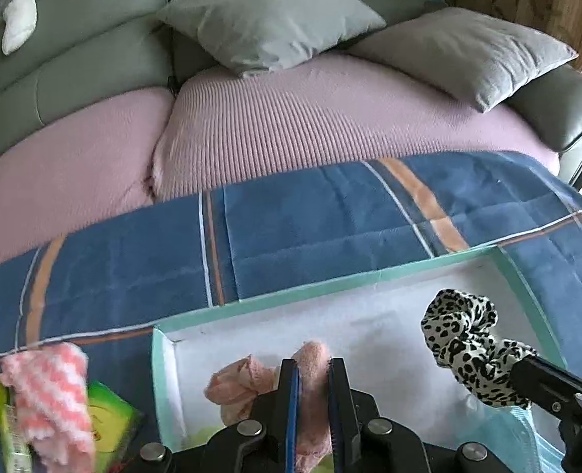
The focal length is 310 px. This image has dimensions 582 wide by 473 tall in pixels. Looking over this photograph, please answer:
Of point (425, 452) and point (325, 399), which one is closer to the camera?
point (425, 452)

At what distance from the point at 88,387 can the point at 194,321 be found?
4.15 inches

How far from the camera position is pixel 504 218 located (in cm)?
28.8

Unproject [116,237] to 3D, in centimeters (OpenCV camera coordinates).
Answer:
(-18.9, -0.6, 30.0)

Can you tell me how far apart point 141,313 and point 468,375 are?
249mm

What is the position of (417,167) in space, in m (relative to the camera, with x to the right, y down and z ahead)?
(0.154, -0.090, 0.354)

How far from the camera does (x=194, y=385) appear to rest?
0.195 metres

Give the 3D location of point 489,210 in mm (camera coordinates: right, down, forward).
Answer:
(223, -39, 298)

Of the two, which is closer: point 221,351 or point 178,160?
point 221,351

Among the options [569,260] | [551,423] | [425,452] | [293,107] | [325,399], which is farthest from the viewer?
[293,107]

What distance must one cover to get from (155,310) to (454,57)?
2.019ft

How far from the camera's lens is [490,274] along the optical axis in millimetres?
237

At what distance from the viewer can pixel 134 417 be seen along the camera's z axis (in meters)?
0.170

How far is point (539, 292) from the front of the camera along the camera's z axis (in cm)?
22.2

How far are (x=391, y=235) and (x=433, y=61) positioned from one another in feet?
1.441

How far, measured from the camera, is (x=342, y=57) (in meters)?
0.633

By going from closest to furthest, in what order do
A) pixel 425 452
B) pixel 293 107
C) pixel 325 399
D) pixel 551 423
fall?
pixel 425 452, pixel 325 399, pixel 551 423, pixel 293 107

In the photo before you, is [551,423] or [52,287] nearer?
[551,423]

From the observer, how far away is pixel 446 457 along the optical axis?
5.7 cm

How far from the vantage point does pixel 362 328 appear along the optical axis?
0.218 meters

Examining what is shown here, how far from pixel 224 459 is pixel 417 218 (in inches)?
11.38

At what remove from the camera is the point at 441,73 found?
47.5cm

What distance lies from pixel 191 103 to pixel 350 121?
0.321 metres
